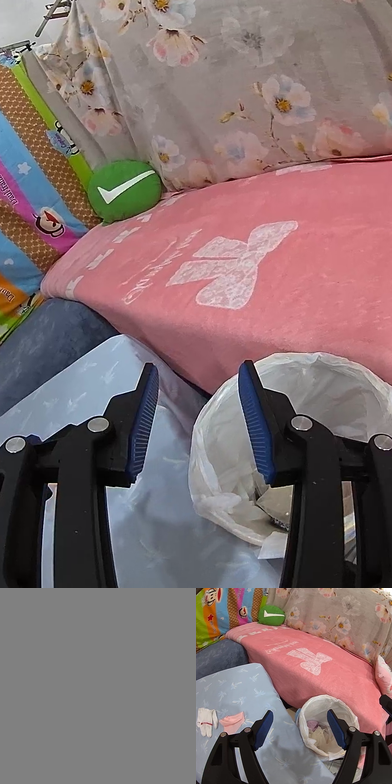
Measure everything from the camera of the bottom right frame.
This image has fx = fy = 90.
### how much farther is the green check-mark cushion at (271, 615) compared to the purple scrap at (313, 724)
around 393 millimeters

### how much farther is point (340, 637) compared to point (293, 658)
around 293 millimeters

### how much farther is the white bow at (313, 663) compared to the white plastic bag at (328, 699)
around 110 millimeters

### how much farther is point (251, 674) compared to point (352, 724)
around 93 millimeters

### How far does the light blue cushion at (235, 687) lie from the point of view of this shot?
around 334 millimeters

### Is point (233, 668) located more distant from the camera compared to point (324, 621)? Return a boolean.
false

